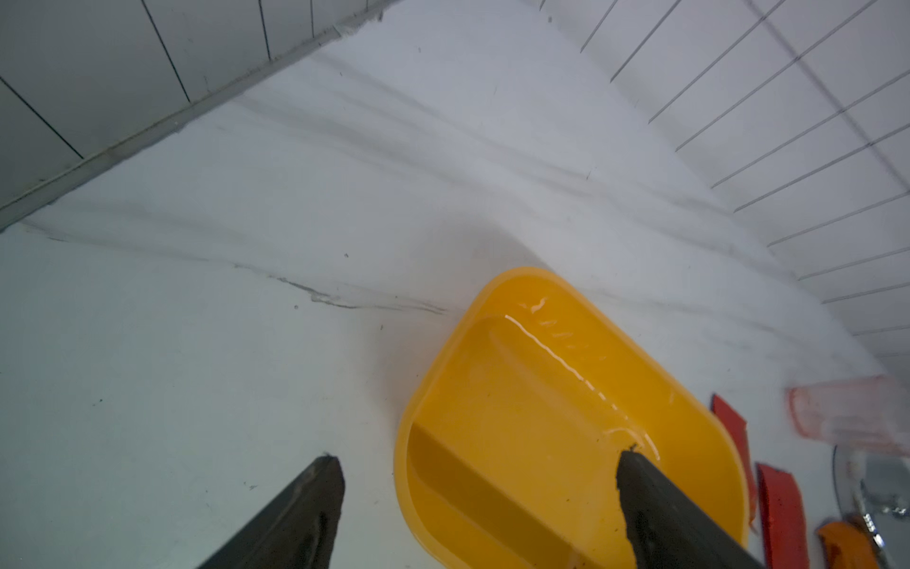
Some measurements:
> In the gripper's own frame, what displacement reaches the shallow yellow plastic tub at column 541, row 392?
6.6 cm to the right; 10.0 cm down; 12.8 cm forward
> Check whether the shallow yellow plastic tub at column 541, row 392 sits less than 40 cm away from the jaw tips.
yes
